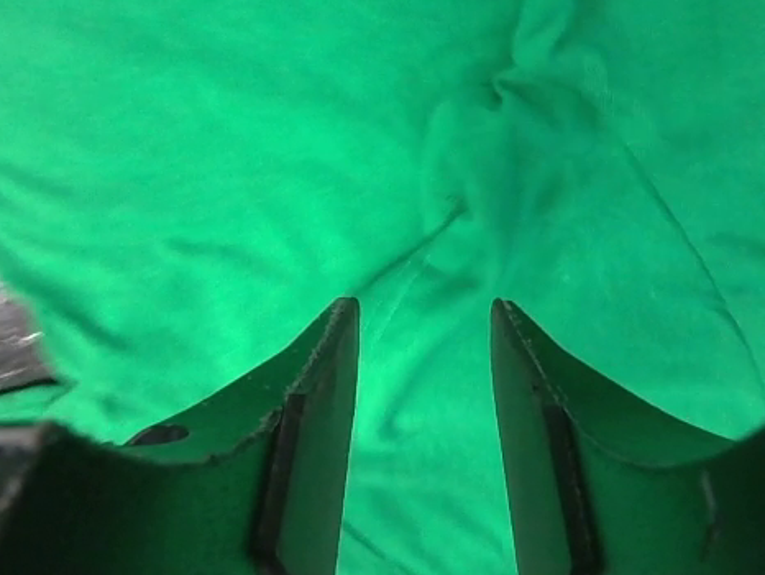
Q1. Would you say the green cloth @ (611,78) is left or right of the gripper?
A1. The green cloth @ (611,78)? right.

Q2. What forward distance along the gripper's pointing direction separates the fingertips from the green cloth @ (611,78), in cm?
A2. About 6 centimeters, forward only.

